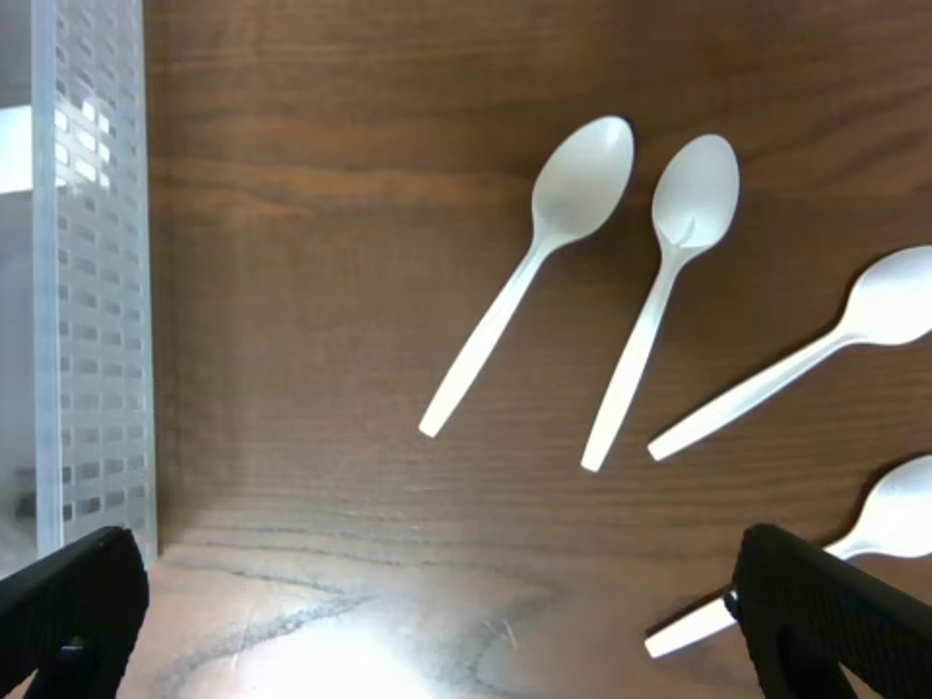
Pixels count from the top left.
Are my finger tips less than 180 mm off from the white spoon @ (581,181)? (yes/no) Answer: no
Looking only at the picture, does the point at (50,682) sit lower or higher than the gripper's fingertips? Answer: lower
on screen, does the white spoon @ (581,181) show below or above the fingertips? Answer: above
